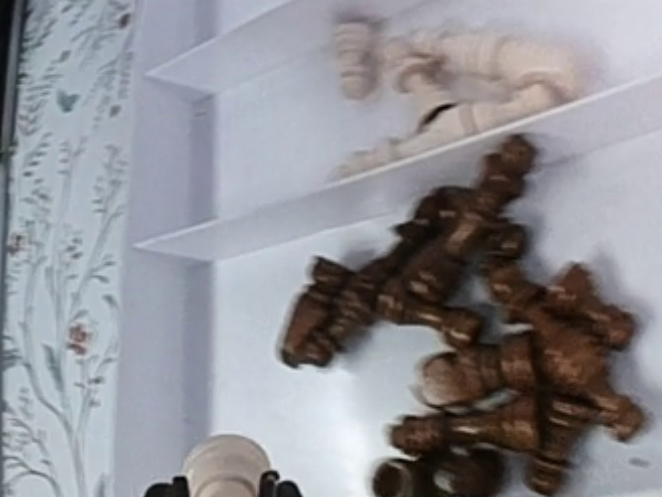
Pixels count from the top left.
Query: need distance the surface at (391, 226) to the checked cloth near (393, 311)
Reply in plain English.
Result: I can't find the checked cloth in this picture.
Query: Tell me the distance from the viewpoint to the surface at (196, 343). Reply in plain English.
Result: 26.7 centimeters.
Query: Where in the image do you see a flowered cloth, and how far from the camera (in cm)?
Result: (63, 347), 31.9 centimeters
Query: Give the pixel coordinates of a white tray.
Result: (172, 347)
